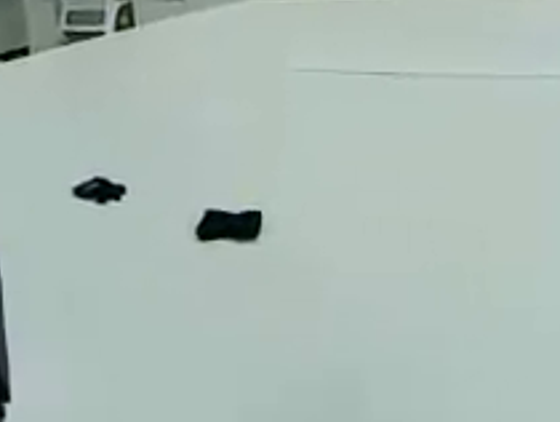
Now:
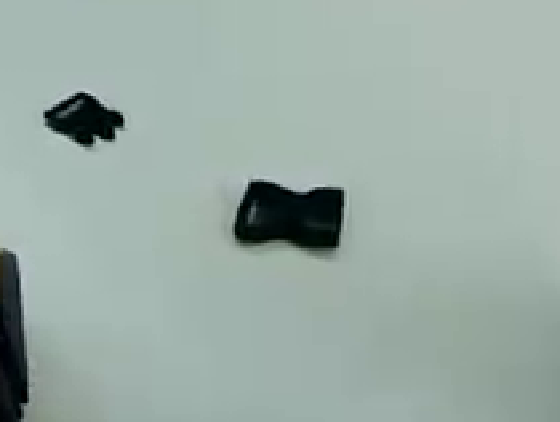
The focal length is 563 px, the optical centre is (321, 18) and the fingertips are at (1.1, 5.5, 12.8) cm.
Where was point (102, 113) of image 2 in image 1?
[112, 187]
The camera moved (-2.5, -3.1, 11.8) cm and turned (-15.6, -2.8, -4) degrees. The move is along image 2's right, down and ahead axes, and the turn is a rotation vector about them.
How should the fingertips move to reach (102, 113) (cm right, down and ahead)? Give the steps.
In image 1: (112, 187)
Lens distortion: too large to triangulate
Estimated depth ≈ 19.9 cm
Right of the camera ≈ -8.2 cm
Down from the camera ≈ 3.6 cm
From the fingertips = (right, down, depth) − fingertips = (-8.2, 3.6, 19.9) − (1.1, 5.5, 12.8) = (-9.3, -1.9, 7.1) cm
Between the fingers? no
